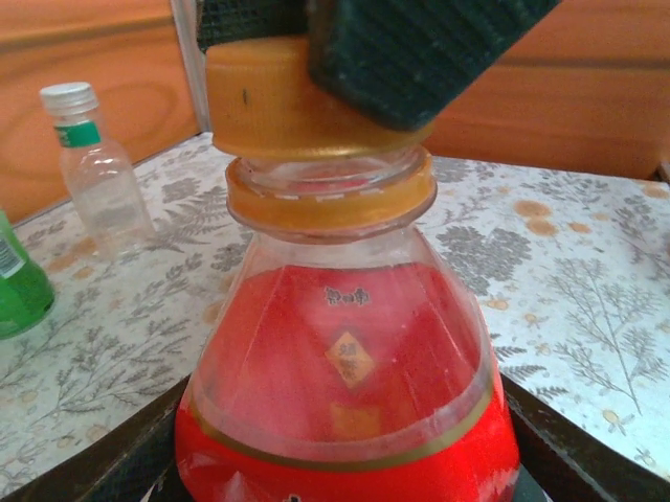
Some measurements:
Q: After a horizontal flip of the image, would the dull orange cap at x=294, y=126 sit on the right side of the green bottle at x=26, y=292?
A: no
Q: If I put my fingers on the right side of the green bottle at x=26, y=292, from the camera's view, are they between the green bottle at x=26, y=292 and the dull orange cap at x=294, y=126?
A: yes
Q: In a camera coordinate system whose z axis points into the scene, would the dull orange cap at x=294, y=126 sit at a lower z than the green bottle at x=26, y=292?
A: yes
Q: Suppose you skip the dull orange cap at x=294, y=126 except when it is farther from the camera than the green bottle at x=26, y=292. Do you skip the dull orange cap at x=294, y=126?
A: yes
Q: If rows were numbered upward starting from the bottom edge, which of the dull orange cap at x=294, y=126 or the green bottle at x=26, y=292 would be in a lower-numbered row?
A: the green bottle
